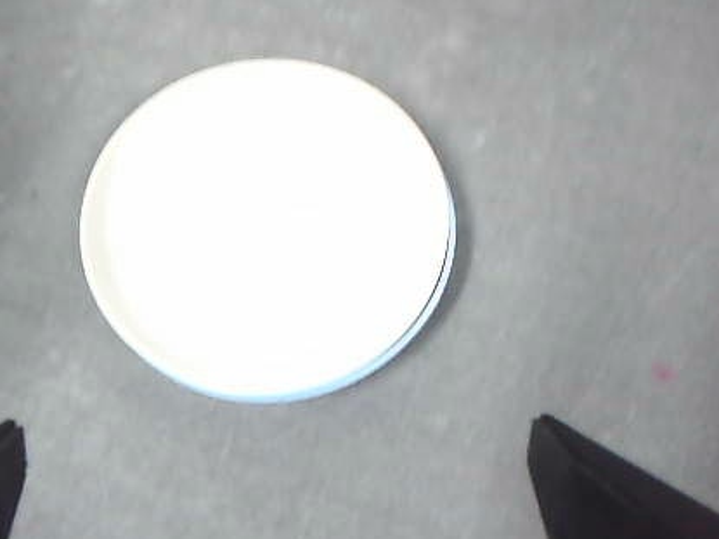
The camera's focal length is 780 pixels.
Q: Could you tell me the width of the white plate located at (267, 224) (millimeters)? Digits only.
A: 207
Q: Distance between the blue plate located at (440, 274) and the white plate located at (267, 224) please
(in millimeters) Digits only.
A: 108
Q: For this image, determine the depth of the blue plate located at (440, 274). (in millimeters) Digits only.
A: 412
